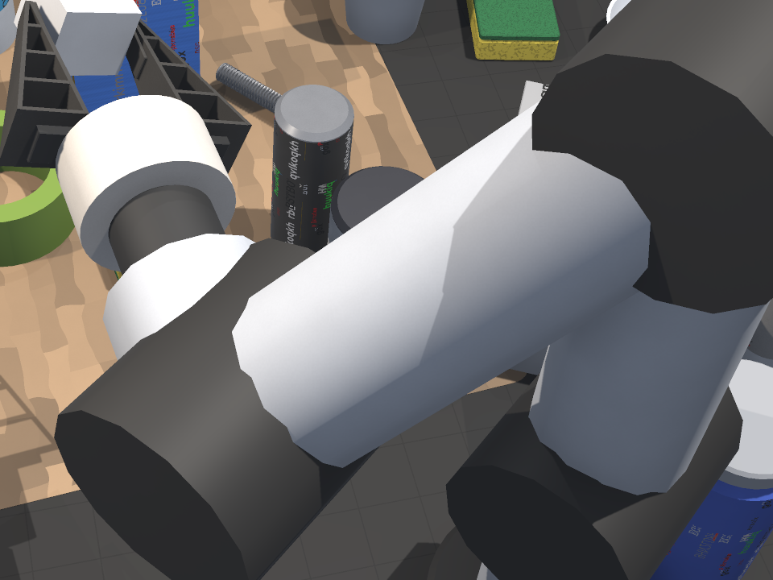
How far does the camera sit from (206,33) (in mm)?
1150

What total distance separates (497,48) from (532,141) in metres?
0.670

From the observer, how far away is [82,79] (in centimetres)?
99.9

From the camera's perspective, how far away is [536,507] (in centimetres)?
65.1

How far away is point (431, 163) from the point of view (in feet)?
3.548

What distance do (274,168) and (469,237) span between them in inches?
18.22

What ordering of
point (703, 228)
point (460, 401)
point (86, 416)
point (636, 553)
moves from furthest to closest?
point (460, 401) → point (636, 553) → point (86, 416) → point (703, 228)

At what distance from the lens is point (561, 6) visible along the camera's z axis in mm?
1210

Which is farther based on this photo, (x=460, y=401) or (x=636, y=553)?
(x=460, y=401)

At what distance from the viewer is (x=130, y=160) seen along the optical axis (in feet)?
2.070

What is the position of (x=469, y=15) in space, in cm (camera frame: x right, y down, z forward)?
(7.1, -23.5, 118.8)

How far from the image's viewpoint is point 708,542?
0.812 meters

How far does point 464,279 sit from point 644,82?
10.3 centimetres

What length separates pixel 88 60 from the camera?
737 millimetres

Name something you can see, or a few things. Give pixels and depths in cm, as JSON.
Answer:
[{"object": "can", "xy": [308, 162], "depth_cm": 92.2}]

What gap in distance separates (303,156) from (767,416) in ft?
1.119

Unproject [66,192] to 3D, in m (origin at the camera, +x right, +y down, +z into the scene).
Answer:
(-0.151, -0.046, 0.657)

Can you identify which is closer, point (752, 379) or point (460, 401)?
point (752, 379)
